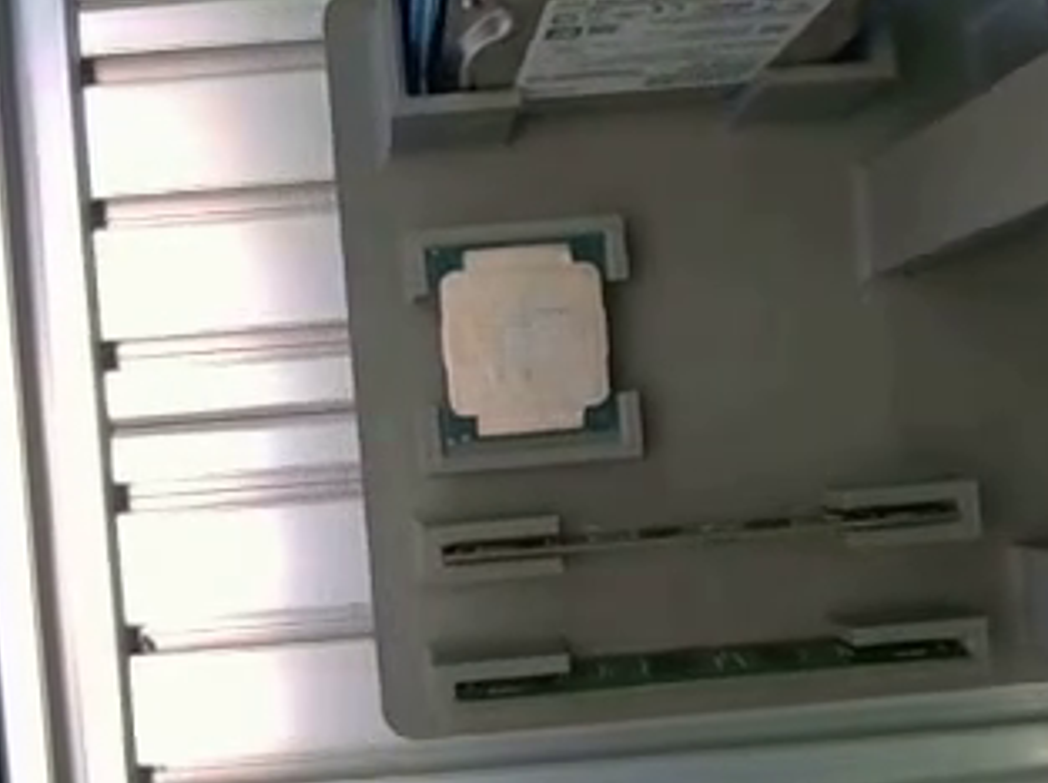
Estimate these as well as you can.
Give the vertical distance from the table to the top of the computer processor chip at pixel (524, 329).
2.2 cm
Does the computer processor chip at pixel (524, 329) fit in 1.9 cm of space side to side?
no
